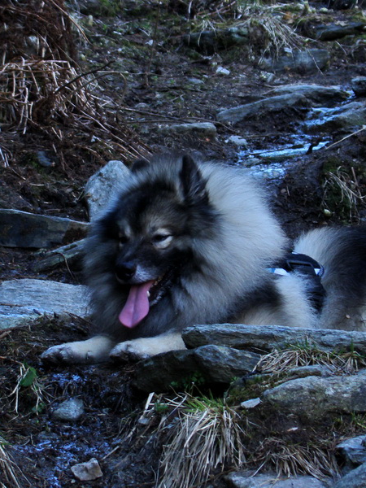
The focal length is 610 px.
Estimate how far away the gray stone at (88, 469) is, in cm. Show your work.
Endpoints: (74, 475), (99, 466)
Actual span ≈ 12.8 cm
Span in the image = √((99 - 74)² + (475 - 466)²) = 27 px
Distance = focal length · actual span / span in the image = 610 · 12.8 / 27 = 289.2 cm
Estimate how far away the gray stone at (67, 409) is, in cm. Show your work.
Endpoints: (52, 412), (84, 411)
Actual span ≈ 17.2 cm
Span in the image = √((84 - 52)² + (412 - 411)²) = 32 px
Distance = focal length · actual span / span in the image = 610 · 17.2 / 32 = 327.9 cm
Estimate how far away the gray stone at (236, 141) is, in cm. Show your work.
Endpoints: (227, 138), (247, 144)
Actual span ≈ 29.7 cm
Span in the image = √((247 - 227)² + (144 - 138)²) = 21 px
Distance = focal length · actual span / span in the image = 610 · 29.7 / 21 = 862.7 cm
